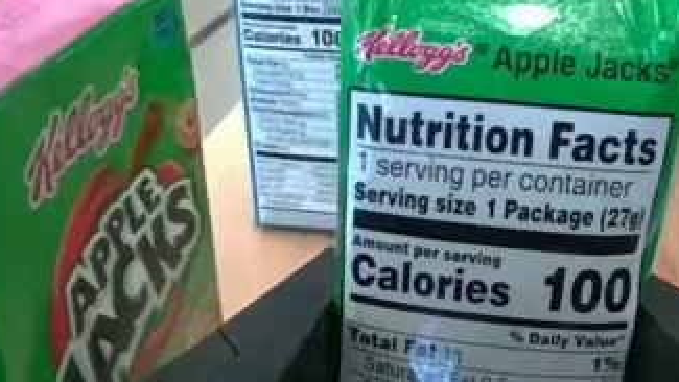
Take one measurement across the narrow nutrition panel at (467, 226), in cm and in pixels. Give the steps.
Physical span ≈ 3.8 cm
Opposite edges: (341, 223), (659, 231)
Span in pixels = √((659 - 341)² + (231 - 223)²) = 318 px
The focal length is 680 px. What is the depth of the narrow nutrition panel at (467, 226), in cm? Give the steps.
Distance from the camera = focal length × physical span / span in pixels = 680 × 3.8 / 318 = 8.1 cm
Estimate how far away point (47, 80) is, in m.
0.094
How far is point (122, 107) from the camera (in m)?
0.117
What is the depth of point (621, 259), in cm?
7.8
